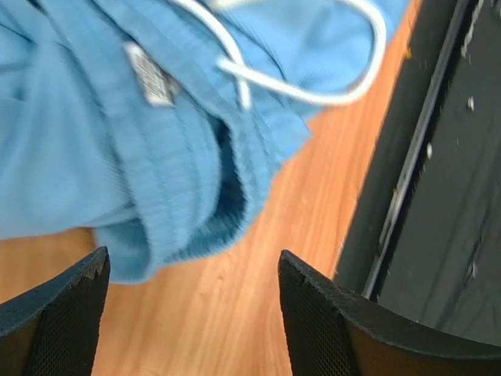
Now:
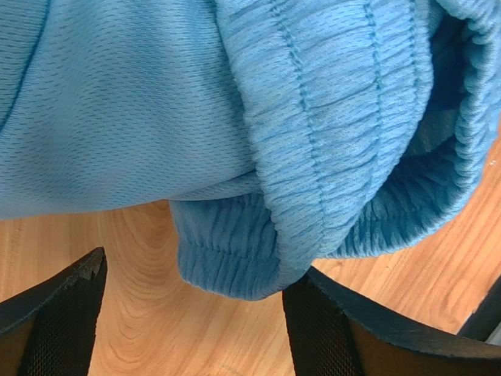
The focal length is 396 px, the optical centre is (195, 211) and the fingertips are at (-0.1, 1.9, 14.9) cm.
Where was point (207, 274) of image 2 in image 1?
[119, 270]
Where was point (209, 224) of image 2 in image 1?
[117, 241]
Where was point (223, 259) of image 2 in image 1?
[128, 263]
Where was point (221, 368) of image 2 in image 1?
[146, 373]
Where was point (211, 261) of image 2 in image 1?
[121, 261]
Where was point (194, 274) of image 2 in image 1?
[114, 275]
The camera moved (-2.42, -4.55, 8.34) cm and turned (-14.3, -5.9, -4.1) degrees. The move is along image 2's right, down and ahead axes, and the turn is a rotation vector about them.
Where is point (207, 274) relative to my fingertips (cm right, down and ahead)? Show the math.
Match in image 1: (119, 270)
Lens distortion: small
Without the rotation = (119, 270) rotated by (14.3, 5.9, 4.1) degrees = (161, 166)
Shift in y = 166 − 274 = -108 px
Pixels from centre = 166 − 211 = -45 px
Depth = (focal length × move down − pixels from centre × move ahead) ÷ shift = (396 × (-4.55) − (-45) × 8.34) ÷ (-108) = (-1801.8 − (-375.3)) ÷ (-108) = -1426.5 ÷ (-108) = 13.2 cm
Right of the camera = (x − centre x) × depth ÷ focal length = (207 − 195) × 13.2 ÷ 396 = 0.4 cm
Down from the camera = (y − centre y) × depth ÷ focal length = (274 − 211) × 13.2 ÷ 396 = 2.1 cm
Offset = (right, down, depth) − fingertips = (0.4, 2.1, 13.2) − (-0.1, 1.9, 14.9) = (0.5, 0.2, -1.7) cm
Between the fingers? maybe
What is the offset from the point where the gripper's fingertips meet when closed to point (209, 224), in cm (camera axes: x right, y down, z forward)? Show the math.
Match in image 1: (117, 241)
Lens distortion: small
Without the rotation = (117, 241) rotated by (14.3, 5.9, 4.1) degrees = (160, 137)
Shift in y = 137 − 224 = -87 px
Pixels from centre = 137 − 211 = -74 px
Depth = (focal length × move down − pixels from centre × move ahead) ÷ shift = (396 × (-4.55) − (-74) × 8.34) ÷ (-87) = (-1801.8 − (-617.16)) ÷ (-87) = -1184.64 ÷ (-87) = 13.6 cm
Right of the camera = (x − centre x) × depth ÷ focal length = (209 − 195) × 13.6 ÷ 396 = 0.5 cm
Down from the camera = (y − centre y) × depth ÷ focal length = (224 − 211) × 13.6 ÷ 396 = 0.4 cm
Offset = (right, down, depth) − fingertips = (0.5, 0.4, 13.6) − (-0.1, 1.9, 14.9) = (0.6, -1.5, -1.3) cm
Between the fingers? no
